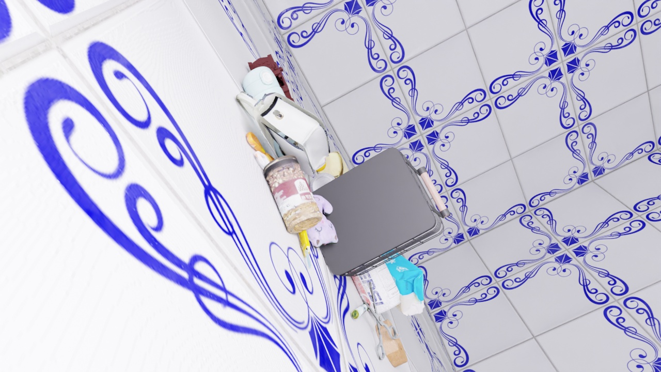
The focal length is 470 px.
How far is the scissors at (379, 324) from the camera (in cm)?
91.8
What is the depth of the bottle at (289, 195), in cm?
71.1
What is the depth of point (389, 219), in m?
0.824
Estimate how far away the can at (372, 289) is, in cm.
101.3
